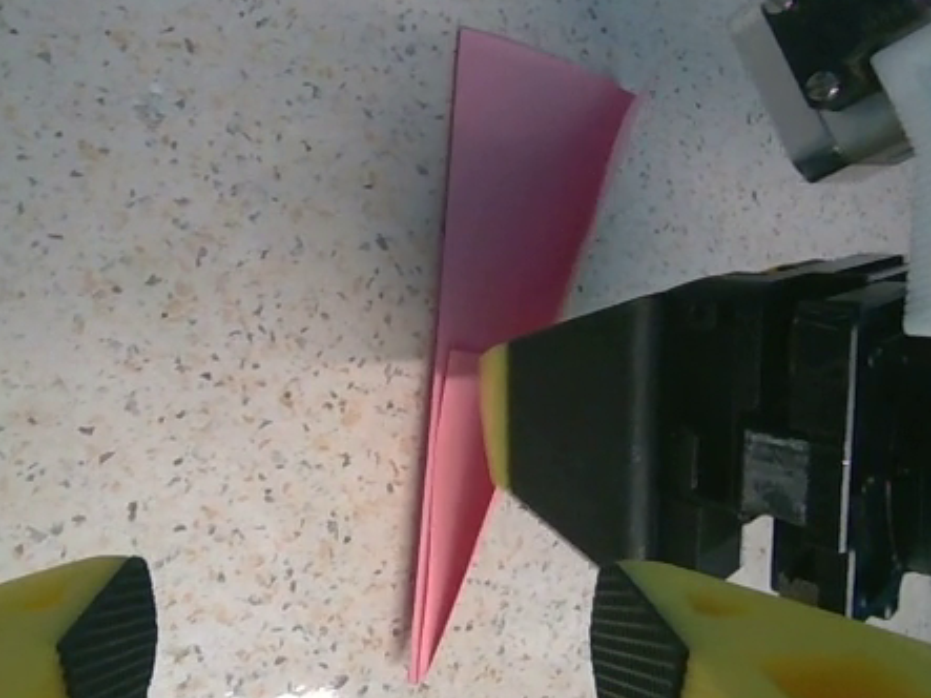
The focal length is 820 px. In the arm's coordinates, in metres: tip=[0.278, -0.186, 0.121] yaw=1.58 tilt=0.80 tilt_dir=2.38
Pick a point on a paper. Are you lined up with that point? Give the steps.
Paper: at (536, 122)
Going straight down, the gripper lands at: (87, 479)
Error right in the image ≈ 0.141 m
Error up in the image ≈ 0.105 m
Image right, in the arm's axes = (cos(yaw), sin(yaw)) = (cos(1.58), sin(1.58)) = (-0.009, 1.000)
Image up, in the arm's axes = (-sin(yaw), cos(yaw)) = (-1.000, -0.009)
Move = error right × image right + error up × image up = 0.141 × (-0.009, 1.000) + 0.105 × (-1.000, -0.009) = (-0.106, 0.140) m
New position = tip + move = (0.278, -0.186) + (-0.106, 0.140) = (0.172, -0.046) m
Length of the move = √((-0.106)² + 0.140²) = 0.176 m
Lined up (within 0.02 m)? 0.176 ≥ 0.02, so no
